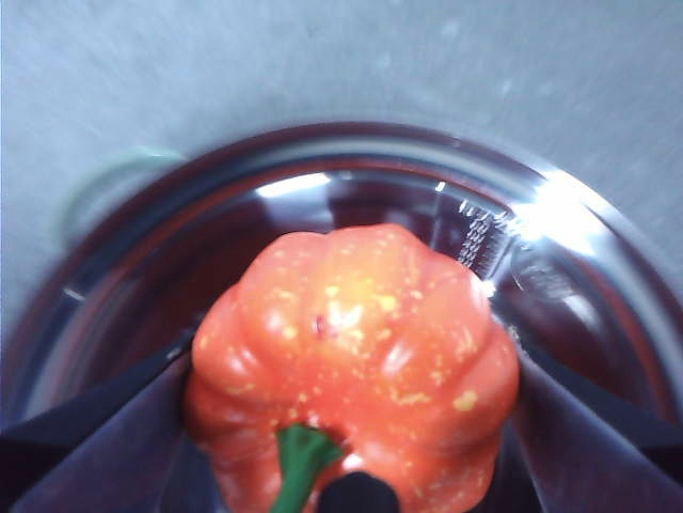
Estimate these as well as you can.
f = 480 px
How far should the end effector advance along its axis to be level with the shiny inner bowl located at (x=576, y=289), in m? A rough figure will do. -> Estimated 0.05 m.
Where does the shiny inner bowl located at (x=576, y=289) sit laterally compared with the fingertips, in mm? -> About 88 mm right.
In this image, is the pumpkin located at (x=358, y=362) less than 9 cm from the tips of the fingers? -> Yes
